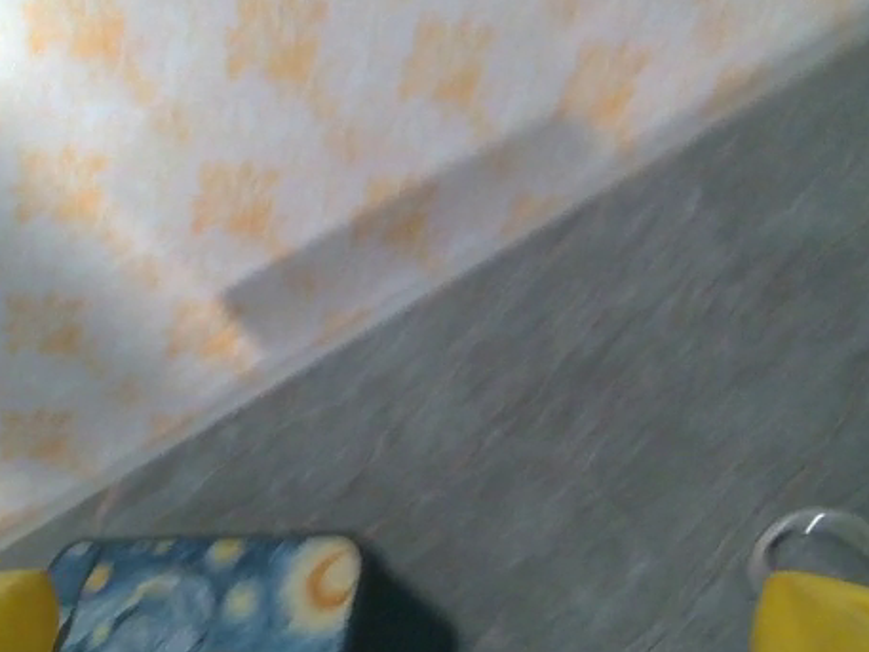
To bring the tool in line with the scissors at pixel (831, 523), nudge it right.
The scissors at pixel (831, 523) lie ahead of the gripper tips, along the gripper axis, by 13.1 centimetres.
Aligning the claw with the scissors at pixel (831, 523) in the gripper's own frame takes 14.7 centimetres right and 10.0 centimetres down.
